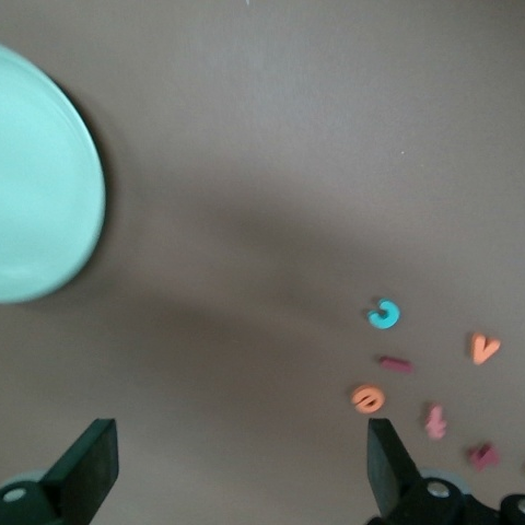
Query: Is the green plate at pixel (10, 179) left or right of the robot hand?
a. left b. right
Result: a. left
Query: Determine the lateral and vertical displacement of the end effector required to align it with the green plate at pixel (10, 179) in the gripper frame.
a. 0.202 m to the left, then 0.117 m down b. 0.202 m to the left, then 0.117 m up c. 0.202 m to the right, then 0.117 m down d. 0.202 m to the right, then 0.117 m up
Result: b. 0.202 m to the left, then 0.117 m up
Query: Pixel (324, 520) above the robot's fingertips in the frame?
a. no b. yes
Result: a. no
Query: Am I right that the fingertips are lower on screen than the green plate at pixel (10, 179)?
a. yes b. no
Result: a. yes
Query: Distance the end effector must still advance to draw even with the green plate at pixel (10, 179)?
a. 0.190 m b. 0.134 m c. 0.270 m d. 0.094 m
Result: a. 0.190 m
